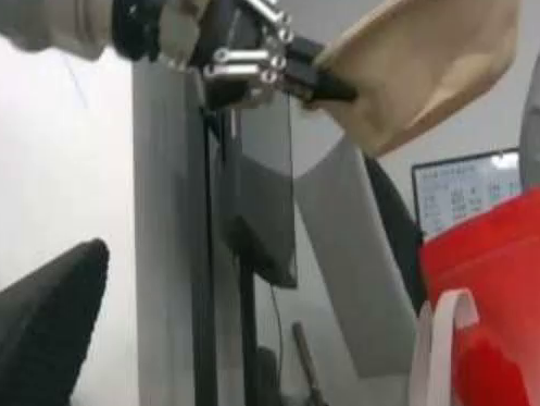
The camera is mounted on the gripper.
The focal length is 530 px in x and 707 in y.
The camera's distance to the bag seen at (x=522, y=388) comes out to 339 millimeters.
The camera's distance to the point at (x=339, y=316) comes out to 2234 millimeters.
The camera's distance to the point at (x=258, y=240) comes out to 1125 millimeters.
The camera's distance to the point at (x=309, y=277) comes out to 3472 millimeters.
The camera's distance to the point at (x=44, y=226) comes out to 1070 millimeters.
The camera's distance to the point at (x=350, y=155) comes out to 1823 millimeters.
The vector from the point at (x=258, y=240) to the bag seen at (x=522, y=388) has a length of 810 millimeters.
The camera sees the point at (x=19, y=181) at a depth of 1099 millimeters.
